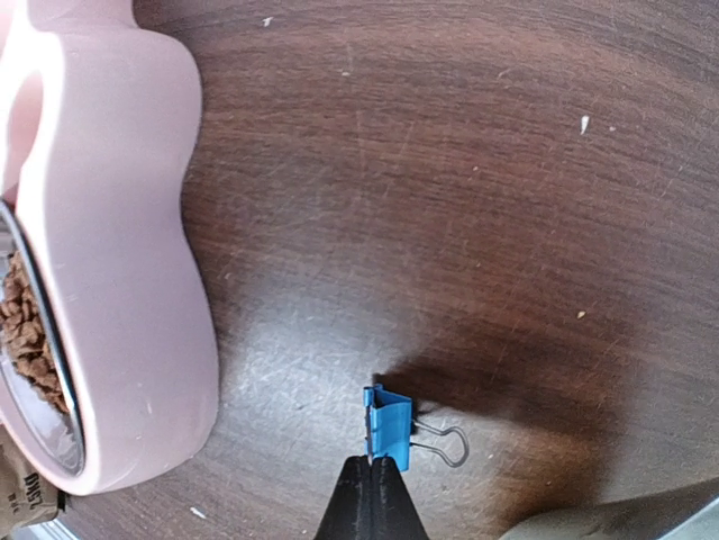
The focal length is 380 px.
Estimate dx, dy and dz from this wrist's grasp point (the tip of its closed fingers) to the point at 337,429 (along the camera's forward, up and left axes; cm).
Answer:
(3.2, -0.1, 1.1)

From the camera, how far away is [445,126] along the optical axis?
10.2 centimetres

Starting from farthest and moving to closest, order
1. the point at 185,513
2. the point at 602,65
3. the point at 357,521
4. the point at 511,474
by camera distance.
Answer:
the point at 185,513, the point at 511,474, the point at 602,65, the point at 357,521

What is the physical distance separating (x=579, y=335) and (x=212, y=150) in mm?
133

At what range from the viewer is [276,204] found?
0.118 m

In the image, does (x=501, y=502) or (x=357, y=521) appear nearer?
(x=357, y=521)

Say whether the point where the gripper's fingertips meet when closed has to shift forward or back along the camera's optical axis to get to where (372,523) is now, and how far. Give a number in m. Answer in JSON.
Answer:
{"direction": "back", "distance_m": 0.028}

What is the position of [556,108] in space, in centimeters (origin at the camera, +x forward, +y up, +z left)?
(9.2, 4.5, -5.4)

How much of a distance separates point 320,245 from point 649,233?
0.100 m

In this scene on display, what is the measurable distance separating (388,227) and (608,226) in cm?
6.5

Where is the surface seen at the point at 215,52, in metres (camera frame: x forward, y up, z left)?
(0.117, 0.079, 0.055)

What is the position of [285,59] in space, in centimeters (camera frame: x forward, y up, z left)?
(11.1, 6.8, 2.6)

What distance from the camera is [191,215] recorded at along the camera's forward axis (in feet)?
0.420

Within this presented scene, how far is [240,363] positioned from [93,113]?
0.098 meters

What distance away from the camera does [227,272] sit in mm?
127

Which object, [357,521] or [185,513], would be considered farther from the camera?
[185,513]

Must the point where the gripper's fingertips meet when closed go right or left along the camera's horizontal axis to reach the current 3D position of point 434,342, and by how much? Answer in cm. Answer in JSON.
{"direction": "right", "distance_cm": 1.9}

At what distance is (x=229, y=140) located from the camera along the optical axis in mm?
120

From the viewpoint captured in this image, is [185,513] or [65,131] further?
[185,513]

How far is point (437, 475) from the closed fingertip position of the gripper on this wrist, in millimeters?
38

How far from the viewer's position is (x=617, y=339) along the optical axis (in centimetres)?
9.6

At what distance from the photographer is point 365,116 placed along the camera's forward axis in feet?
0.351

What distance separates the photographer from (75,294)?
89 mm

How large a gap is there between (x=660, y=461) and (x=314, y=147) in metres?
0.160

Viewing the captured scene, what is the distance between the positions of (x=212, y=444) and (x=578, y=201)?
164 mm

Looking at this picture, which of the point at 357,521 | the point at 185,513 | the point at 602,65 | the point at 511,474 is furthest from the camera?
the point at 185,513

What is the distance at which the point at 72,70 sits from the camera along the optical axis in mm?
78
